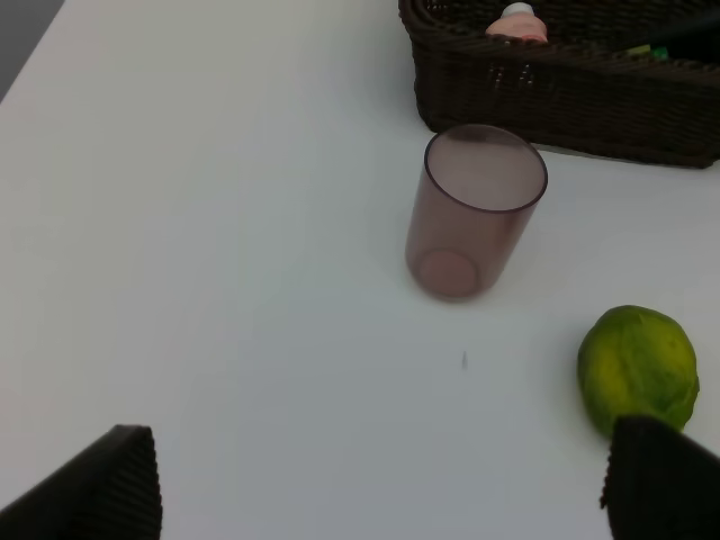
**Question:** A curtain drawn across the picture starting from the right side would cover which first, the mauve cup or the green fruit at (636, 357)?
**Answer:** The green fruit.

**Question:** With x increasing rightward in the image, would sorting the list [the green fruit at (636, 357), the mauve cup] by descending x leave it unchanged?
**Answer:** Yes.

